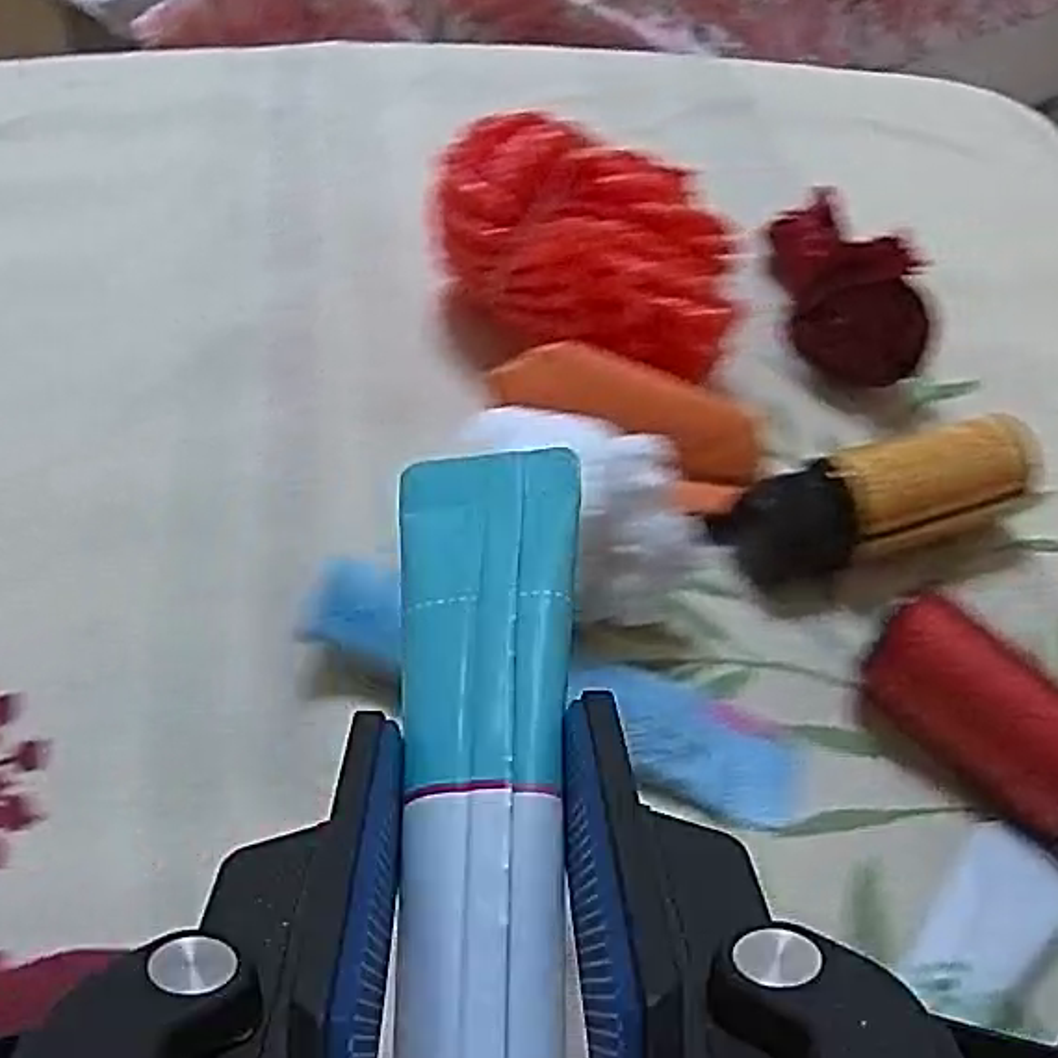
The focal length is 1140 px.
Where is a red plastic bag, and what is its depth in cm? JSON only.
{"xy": [572, 234], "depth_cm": 23.4}
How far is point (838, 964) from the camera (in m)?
0.08
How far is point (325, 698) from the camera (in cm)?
18.9
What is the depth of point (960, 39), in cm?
112.2
